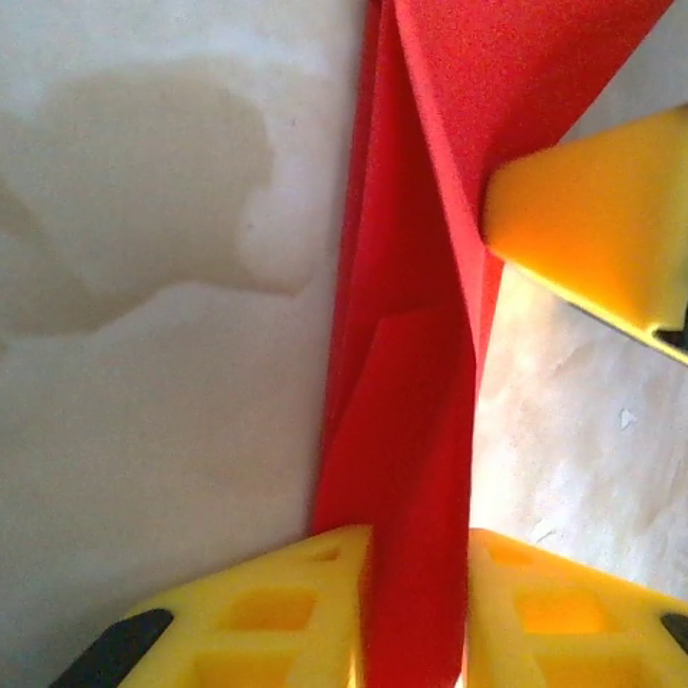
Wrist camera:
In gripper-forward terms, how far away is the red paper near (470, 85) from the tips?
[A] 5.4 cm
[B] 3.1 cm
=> [B] 3.1 cm
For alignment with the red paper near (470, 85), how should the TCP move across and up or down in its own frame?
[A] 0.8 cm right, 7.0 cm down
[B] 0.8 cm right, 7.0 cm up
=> [B] 0.8 cm right, 7.0 cm up
